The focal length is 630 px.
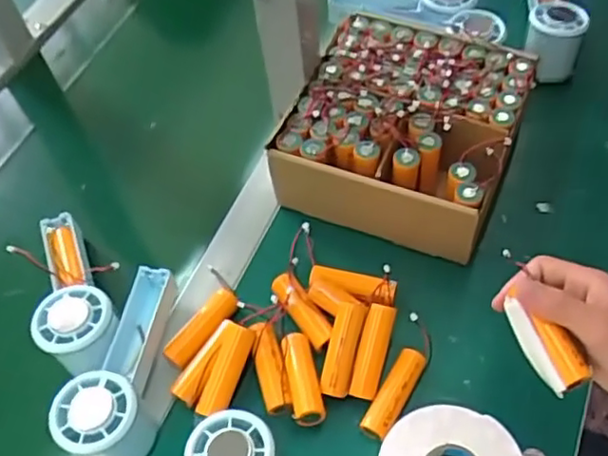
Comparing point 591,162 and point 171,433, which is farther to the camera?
point 591,162

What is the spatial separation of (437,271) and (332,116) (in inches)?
6.24

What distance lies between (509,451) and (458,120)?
0.271 metres

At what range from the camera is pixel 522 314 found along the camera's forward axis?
37.8cm

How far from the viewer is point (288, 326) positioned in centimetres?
49.1

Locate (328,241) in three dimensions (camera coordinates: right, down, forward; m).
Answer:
(0.023, 0.014, 0.561)

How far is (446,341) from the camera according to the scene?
494 millimetres

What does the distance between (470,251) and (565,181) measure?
0.137 m

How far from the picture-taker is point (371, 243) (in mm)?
553

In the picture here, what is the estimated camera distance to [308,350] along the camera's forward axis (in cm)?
48.3

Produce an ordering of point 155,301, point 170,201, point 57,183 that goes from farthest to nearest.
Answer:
point 170,201 → point 57,183 → point 155,301

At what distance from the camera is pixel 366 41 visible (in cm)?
59.2

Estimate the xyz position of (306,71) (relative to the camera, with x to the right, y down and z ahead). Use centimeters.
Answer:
(0.4, -13.4, 57.1)

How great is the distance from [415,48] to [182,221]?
1043 millimetres

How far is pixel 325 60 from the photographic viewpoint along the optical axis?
1.923 ft

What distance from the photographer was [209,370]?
0.472 meters

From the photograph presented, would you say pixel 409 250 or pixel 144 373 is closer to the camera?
pixel 144 373

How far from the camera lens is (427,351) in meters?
0.472

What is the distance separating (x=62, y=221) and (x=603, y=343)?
17.47 inches

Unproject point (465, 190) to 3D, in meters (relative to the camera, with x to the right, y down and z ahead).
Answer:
(0.128, -0.028, 0.494)

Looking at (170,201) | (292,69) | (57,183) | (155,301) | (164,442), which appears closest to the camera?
(164,442)

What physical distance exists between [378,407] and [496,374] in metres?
0.102
